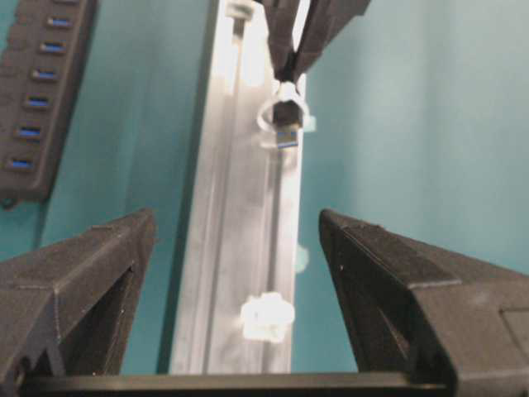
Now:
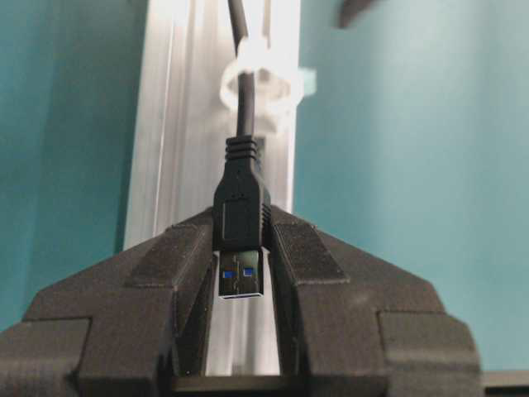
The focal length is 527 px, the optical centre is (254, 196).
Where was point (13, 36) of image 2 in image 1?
[116, 82]
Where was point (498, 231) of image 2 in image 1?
[441, 222]
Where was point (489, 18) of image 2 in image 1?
[436, 86]
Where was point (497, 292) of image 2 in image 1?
hidden
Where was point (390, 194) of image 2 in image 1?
[367, 195]
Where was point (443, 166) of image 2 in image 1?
[403, 179]
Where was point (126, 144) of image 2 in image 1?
[188, 154]
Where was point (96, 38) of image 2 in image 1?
[171, 86]
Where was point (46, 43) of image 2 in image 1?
[138, 87]
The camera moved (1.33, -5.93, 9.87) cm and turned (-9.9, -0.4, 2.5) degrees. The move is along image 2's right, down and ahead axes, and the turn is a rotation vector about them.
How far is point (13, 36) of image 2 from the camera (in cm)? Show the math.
Match in image 1: (116, 82)
Lens distortion: small
Corrected for the turn = (116, 82) rotated by (9.9, 0.4, -2.5) degrees = (105, -11)
Shift in x = 105 - 13 = 92 px
Pixels from centre = 105 - 254 = -149 px
Depth = (focal length * move right - pixels from centre * move ahead) / shift = (527 * 1.33 - (-149) * 9.87) / 92 = (700.91 - (-1470.63)) / 92 = 2171.54 / 92 = 23.6 cm
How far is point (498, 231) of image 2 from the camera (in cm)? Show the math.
Match in image 1: (441, 222)
Lens distortion: small
Corrected for the turn = (441, 222) rotated by (9.9, 0.4, -2.5) degrees = (446, 122)
Shift in y = 122 - 231 = -109 px
Pixels from centre = 122 - 196 = -74 px
Depth = (focal length * move down - pixels from centre * move ahead) / shift = (527 * (-5.93) - (-74) * 9.87) / (-109) = (-3125.11 - (-730.38)) / (-109) = -2394.73 / (-109) = 22.0 cm
